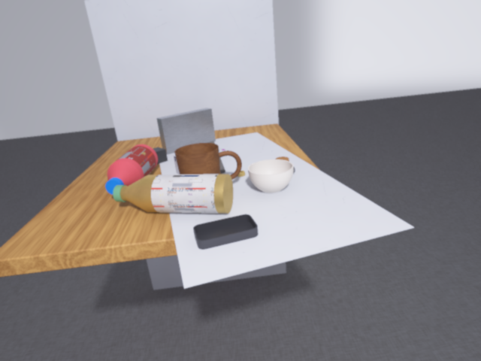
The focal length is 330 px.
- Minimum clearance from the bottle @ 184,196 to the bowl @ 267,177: 4 centimeters
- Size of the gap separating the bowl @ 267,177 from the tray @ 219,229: 9 centimeters
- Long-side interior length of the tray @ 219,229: 8 centimeters
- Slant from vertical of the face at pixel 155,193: 24 deg
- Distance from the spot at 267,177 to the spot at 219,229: 13 centimeters
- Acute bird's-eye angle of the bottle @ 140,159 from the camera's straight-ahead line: 4 deg
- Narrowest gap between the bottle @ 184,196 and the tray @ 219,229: 2 centimeters
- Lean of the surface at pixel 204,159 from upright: 3 deg
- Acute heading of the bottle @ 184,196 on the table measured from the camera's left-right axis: 12 deg
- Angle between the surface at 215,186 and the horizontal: 46 deg
